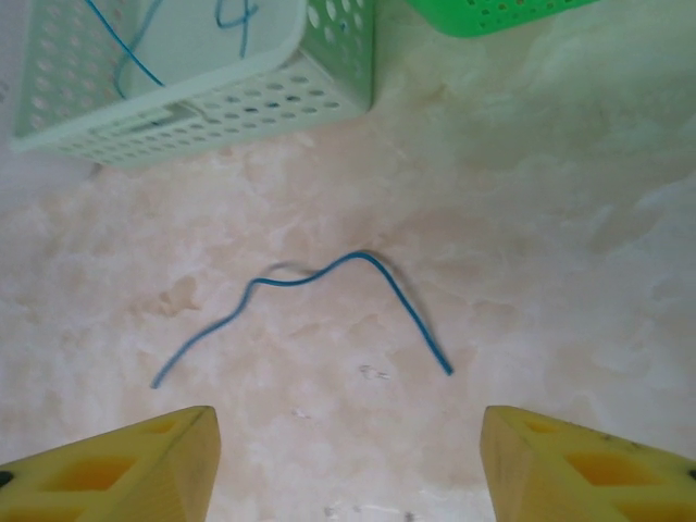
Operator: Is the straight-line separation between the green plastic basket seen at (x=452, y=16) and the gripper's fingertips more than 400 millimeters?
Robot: No.
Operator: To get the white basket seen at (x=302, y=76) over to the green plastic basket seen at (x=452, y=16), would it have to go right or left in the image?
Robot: Right.
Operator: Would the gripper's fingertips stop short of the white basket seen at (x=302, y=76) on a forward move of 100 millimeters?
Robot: Yes.
